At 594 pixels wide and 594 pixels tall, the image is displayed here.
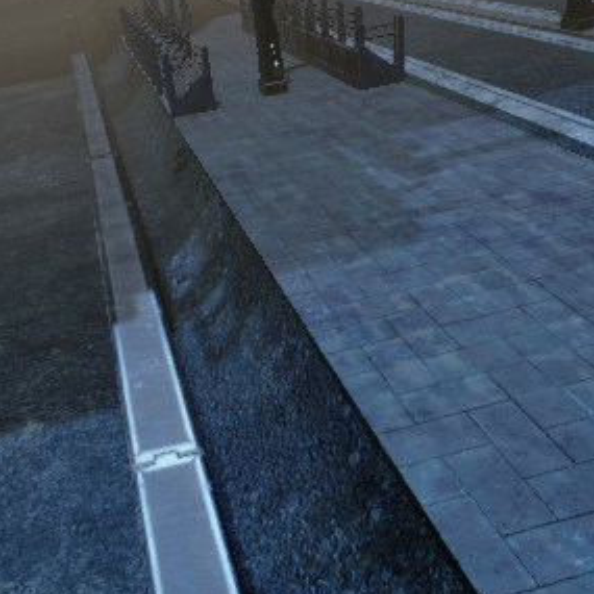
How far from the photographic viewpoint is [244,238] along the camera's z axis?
366 inches

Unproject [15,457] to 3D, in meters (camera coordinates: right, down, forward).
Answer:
(-3.19, 1.83, 7.10)

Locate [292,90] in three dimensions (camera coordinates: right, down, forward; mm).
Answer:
(-189, -4554, 15787)

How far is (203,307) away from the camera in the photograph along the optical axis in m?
9.25

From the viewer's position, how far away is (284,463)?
6.29 metres

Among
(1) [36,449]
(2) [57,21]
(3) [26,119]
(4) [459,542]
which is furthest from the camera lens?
(2) [57,21]

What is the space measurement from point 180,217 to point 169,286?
2.10 meters

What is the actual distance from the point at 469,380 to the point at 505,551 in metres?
1.86

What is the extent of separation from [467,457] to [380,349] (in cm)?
162

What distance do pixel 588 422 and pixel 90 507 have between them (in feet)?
15.0

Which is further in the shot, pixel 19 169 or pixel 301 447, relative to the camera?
pixel 19 169

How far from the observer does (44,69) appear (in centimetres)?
2910

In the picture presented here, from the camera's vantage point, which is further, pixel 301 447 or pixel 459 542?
pixel 301 447

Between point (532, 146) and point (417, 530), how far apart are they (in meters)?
7.74

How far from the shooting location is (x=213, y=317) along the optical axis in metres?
8.90

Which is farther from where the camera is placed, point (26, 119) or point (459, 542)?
point (26, 119)

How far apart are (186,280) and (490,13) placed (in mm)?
14960

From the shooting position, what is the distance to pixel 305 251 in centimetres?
850

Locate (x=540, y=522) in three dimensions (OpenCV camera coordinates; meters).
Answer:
(1.62, 1.54, 4.53)

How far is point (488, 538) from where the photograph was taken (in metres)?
4.43

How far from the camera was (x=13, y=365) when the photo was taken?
345 inches

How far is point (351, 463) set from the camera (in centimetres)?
565

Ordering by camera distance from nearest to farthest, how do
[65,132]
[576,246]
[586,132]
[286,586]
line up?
[286,586]
[576,246]
[586,132]
[65,132]
